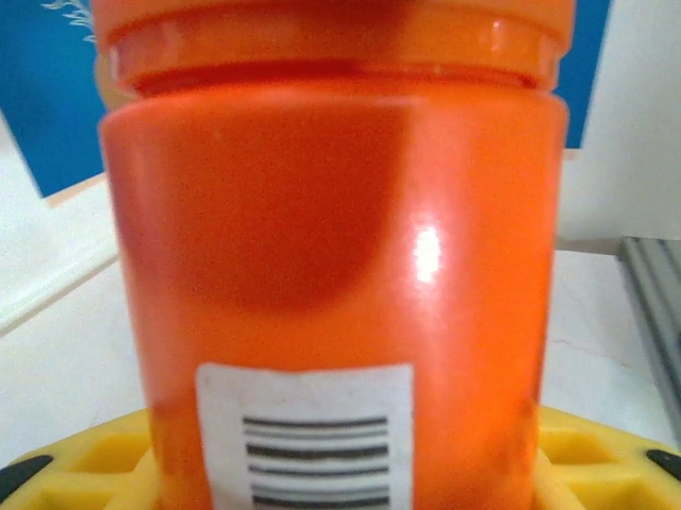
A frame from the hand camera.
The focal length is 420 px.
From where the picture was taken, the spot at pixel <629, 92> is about 509mm away.
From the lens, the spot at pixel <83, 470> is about 63mm away.
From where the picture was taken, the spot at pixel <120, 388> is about 422mm away.
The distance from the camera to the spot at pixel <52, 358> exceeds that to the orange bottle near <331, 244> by 425mm.
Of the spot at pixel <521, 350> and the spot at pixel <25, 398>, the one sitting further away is the spot at pixel <25, 398>.
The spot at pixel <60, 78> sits 562mm from the camera.
